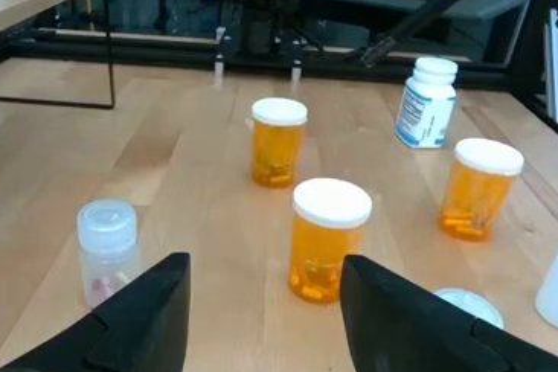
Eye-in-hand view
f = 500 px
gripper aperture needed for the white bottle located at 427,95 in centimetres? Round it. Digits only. 5
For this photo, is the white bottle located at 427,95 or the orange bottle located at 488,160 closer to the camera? orange bottle
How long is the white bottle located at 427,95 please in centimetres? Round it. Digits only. 9
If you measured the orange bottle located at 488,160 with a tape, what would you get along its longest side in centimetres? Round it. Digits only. 8
